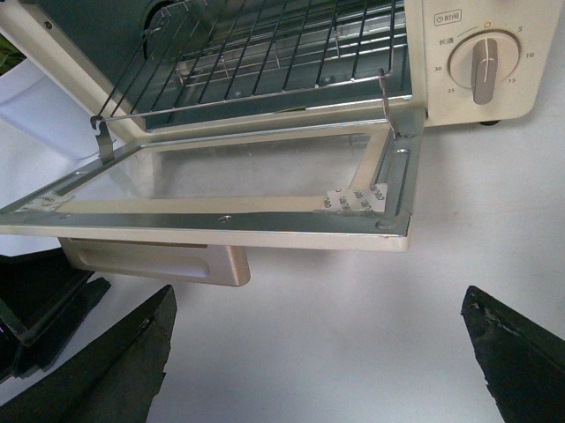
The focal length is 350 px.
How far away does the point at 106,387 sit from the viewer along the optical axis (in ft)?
0.219

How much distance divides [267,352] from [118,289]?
0.161m

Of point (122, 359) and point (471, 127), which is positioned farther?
point (471, 127)

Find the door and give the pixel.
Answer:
(248,172)

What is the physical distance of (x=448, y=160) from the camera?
264mm

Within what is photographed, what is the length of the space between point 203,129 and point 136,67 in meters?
0.103

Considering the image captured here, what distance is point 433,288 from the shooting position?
0.220m

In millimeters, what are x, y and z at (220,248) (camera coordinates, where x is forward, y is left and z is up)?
(177, 31, -17)

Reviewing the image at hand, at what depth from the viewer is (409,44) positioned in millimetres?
204

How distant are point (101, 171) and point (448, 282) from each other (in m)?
0.287

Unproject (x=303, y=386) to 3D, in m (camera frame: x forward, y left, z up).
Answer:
(0.219, -0.013, -0.107)

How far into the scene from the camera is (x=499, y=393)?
85 mm

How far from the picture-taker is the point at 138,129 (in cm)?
34.2

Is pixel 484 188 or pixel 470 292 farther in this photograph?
pixel 484 188

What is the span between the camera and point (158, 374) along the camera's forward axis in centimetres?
8.8

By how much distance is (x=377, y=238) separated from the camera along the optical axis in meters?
0.132

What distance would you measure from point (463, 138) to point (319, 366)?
7.83 inches

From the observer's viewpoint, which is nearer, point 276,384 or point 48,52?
point 276,384
